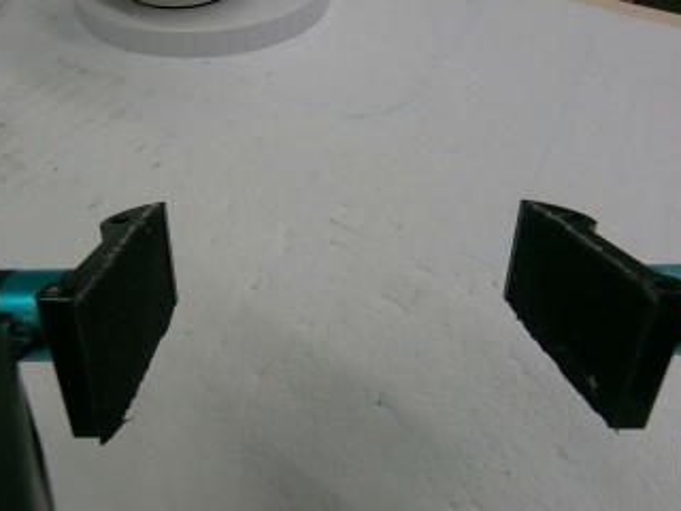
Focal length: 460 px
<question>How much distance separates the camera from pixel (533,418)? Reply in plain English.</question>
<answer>0.14 meters.</answer>
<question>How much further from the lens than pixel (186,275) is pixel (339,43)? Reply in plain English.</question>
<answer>Pixel (339,43) sits 0.11 meters further back.</answer>
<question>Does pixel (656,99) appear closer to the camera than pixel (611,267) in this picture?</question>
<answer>no</answer>
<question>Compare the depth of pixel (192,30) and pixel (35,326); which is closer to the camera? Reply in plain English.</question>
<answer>Pixel (35,326), it seems.</answer>
